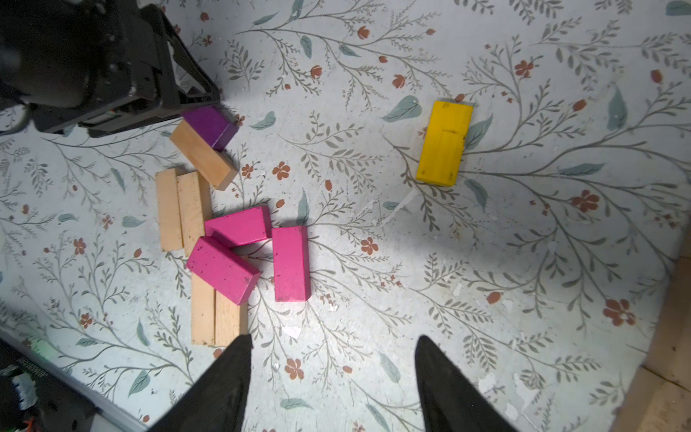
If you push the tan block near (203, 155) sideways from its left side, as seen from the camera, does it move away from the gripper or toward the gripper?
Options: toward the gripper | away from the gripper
toward the gripper
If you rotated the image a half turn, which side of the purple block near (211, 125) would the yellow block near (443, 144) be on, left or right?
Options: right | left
left
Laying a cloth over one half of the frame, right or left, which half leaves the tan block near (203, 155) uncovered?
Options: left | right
right
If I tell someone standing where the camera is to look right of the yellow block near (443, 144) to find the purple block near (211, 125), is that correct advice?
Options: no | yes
no
